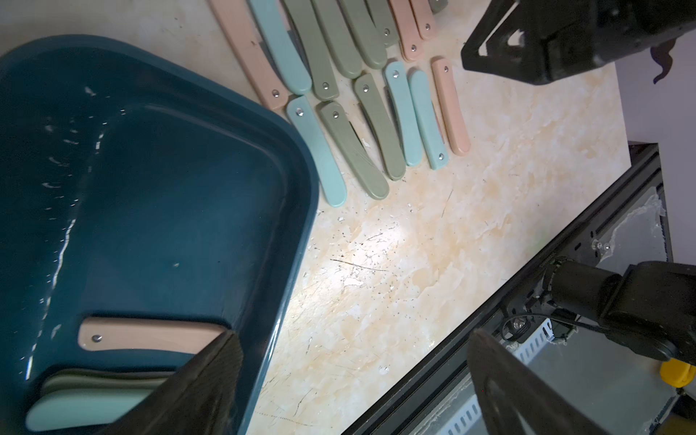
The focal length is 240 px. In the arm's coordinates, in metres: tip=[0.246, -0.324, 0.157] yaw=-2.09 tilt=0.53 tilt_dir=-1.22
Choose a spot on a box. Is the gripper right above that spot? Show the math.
Box: at (169, 225)
Where the gripper would land: (296, 258)
Error right in the image ≈ -0.097 m
Error up in the image ≈ 0.035 m
Image right, in the arm's axes = (cos(yaw), sin(yaw)) = (cos(-2.09), sin(-2.09)) = (-0.496, -0.868)
Image up, in the arm's axes = (-sin(yaw), cos(yaw)) = (0.868, -0.496)
Move = error right × image right + error up × image up = -0.097 × (-0.496, -0.868) + 0.035 × (0.868, -0.496) = (0.078, 0.067) m
Target = tip + move = (0.246, -0.324) + (0.078, 0.067) = (0.324, -0.257) m
Distance to move = √(0.078² + 0.067²) = 0.103 m
Lined up (within 0.02 m)? 0.103 ≥ 0.02, so no
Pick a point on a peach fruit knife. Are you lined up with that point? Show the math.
Peach fruit knife: at (150, 336)
Where the gripper would land: (296, 258)
Error right in the image ≈ -0.112 m
Error up in the image ≈ -0.043 m
Image right, in the arm's axes = (cos(yaw), sin(yaw)) = (cos(-2.09), sin(-2.09)) = (-0.496, -0.868)
Image up, in the arm's axes = (-sin(yaw), cos(yaw)) = (0.868, -0.496)
Move = error right × image right + error up × image up = -0.112 × (-0.496, -0.868) + (-0.043) × (0.868, -0.496) = (0.018, 0.119) m
Target = tip + move = (0.246, -0.324) + (0.018, 0.119) = (0.264, -0.205) m
Distance to move = √(0.018² + 0.119²) = 0.120 m
Lined up (within 0.02 m)? 0.120 ≥ 0.02, so no
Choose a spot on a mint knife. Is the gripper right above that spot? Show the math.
Mint knife: at (87, 408)
Where the gripper would land: (296, 258)
Error right in the image ≈ -0.142 m
Error up in the image ≈ -0.073 m
Image right, in the arm's axes = (cos(yaw), sin(yaw)) = (cos(-2.09), sin(-2.09)) = (-0.496, -0.868)
Image up, in the arm's axes = (-sin(yaw), cos(yaw)) = (0.868, -0.496)
Move = error right × image right + error up × image up = -0.142 × (-0.496, -0.868) + (-0.073) × (0.868, -0.496) = (0.007, 0.159) m
Target = tip + move = (0.246, -0.324) + (0.007, 0.159) = (0.253, -0.165) m
Distance to move = √(0.007² + 0.159²) = 0.159 m
Lined up (within 0.02 m)? 0.159 ≥ 0.02, so no
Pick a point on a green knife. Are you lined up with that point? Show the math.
Green knife: at (105, 377)
Where the gripper would land: (296, 258)
Error right in the image ≈ -0.140 m
Error up in the image ≈ -0.066 m
Image right, in the arm's axes = (cos(yaw), sin(yaw)) = (cos(-2.09), sin(-2.09)) = (-0.496, -0.868)
Image up, in the arm's axes = (-sin(yaw), cos(yaw)) = (0.868, -0.496)
Move = error right × image right + error up × image up = -0.140 × (-0.496, -0.868) + (-0.066) × (0.868, -0.496) = (0.012, 0.154) m
Target = tip + move = (0.246, -0.324) + (0.012, 0.154) = (0.258, -0.170) m
Distance to move = √(0.012² + 0.154²) = 0.154 m
Lined up (within 0.02 m)? 0.154 ≥ 0.02, so no
